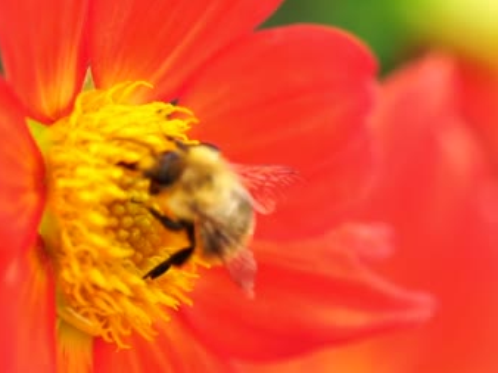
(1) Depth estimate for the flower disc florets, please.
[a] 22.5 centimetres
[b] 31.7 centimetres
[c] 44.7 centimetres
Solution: [a] 22.5 centimetres
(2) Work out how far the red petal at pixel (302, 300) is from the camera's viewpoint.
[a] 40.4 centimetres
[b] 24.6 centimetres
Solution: [b] 24.6 centimetres
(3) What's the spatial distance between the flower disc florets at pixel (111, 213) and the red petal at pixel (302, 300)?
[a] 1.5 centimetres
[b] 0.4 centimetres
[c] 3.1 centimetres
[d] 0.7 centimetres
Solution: [c] 3.1 centimetres
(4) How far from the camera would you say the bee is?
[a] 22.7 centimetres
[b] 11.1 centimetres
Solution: [a] 22.7 centimetres
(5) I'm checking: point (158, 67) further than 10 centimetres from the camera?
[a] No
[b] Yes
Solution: [b] Yes
